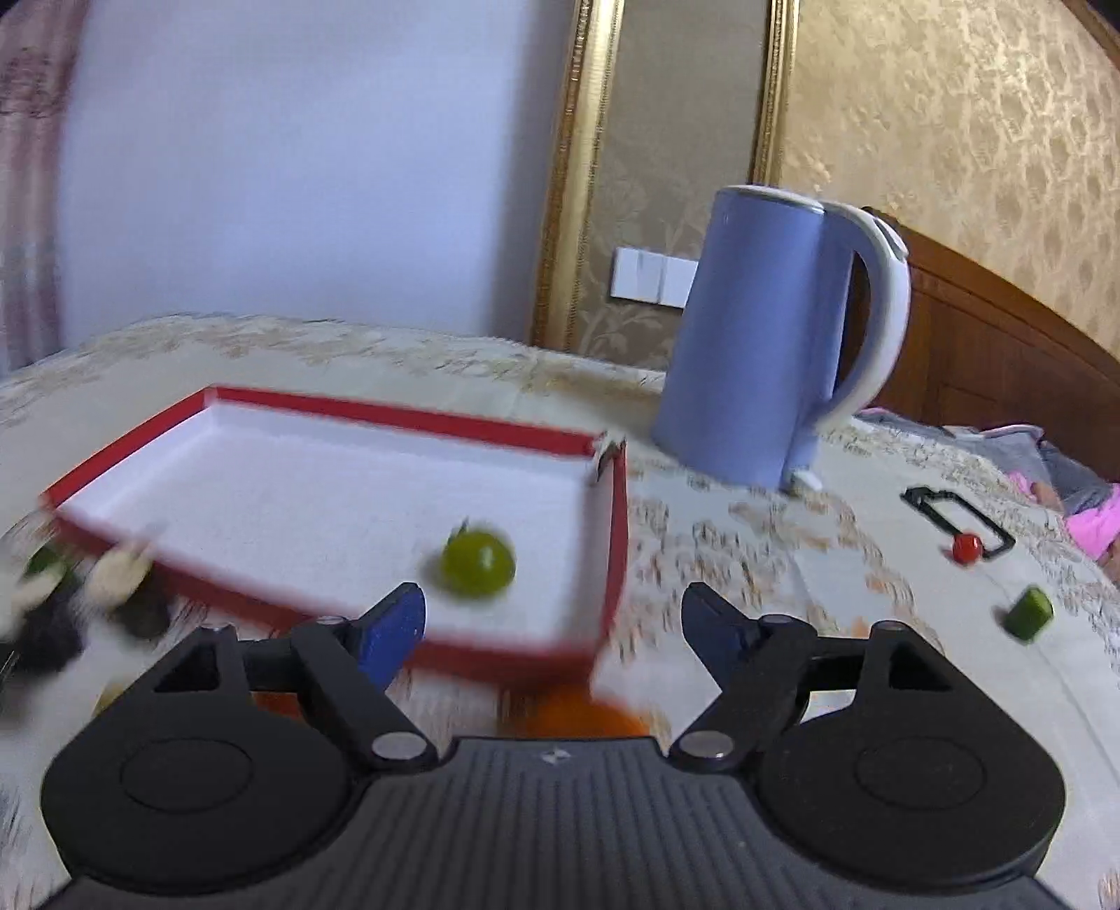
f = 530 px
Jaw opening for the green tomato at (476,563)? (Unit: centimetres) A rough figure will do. I'd estimate 3 centimetres.
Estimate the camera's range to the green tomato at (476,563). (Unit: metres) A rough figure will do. I'd estimate 0.23 metres.
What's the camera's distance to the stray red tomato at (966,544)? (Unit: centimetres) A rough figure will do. Maybe 31 centimetres.
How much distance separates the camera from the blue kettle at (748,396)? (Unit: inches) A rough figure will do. The depth is 15 inches.
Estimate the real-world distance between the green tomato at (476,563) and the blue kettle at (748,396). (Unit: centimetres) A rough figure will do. They're about 25 centimetres apart.
